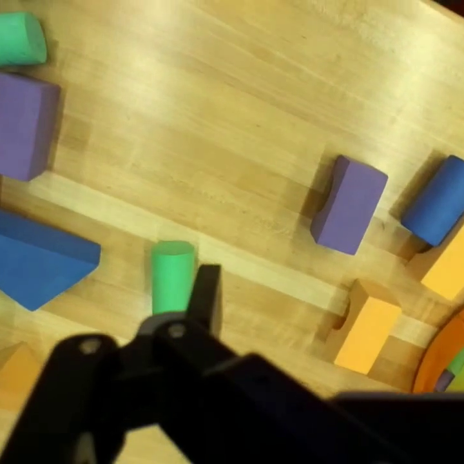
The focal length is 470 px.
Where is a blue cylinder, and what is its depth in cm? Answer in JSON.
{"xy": [444, 200], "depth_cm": 40.7}
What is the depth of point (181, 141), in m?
0.410
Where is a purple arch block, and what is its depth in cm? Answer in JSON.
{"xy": [349, 206], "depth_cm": 39.8}
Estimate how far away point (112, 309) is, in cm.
45.4
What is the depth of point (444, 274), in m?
0.424
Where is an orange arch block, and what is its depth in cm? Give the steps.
Position in the image: (368, 328)
Edges: (342, 367), (383, 287)
Apparent size = sqrt((383 - 342)^2 + (367 - 287)^2) = 90 px
Actual size: about 8.5 cm
Distance from the camera = focal length * actual size / apparent size = 470 * 8.5 / 90 = 44.4 cm
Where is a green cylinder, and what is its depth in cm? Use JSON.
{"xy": [172, 278], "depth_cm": 40.9}
